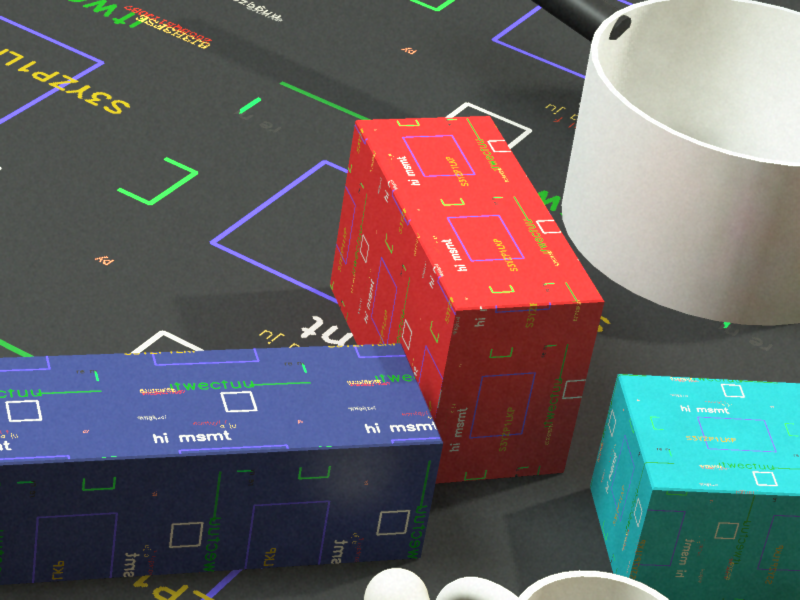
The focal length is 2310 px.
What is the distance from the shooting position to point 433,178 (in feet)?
3.398

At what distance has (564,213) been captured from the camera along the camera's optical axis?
1.200 m

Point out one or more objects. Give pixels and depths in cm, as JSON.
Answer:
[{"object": "box", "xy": [467, 291], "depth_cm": 96.5}]

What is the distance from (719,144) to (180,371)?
1.445 feet

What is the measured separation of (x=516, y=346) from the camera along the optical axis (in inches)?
38.41

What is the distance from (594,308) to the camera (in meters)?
0.976

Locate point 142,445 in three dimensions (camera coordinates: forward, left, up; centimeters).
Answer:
(90.2, 10.1, -5.7)

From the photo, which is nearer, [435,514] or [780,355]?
[435,514]

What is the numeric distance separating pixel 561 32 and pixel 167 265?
14.27 inches

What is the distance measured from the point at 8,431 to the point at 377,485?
0.150 m

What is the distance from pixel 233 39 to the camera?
51.64 inches

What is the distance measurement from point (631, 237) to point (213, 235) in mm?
207

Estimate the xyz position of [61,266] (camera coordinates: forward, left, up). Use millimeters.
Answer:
(1104, 162, 16)

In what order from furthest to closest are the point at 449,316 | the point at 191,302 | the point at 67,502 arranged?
the point at 191,302 > the point at 449,316 > the point at 67,502

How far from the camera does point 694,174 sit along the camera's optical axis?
3.626 feet

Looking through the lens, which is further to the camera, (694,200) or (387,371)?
(694,200)

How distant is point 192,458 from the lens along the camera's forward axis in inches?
35.57

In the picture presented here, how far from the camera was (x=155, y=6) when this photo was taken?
4.364ft
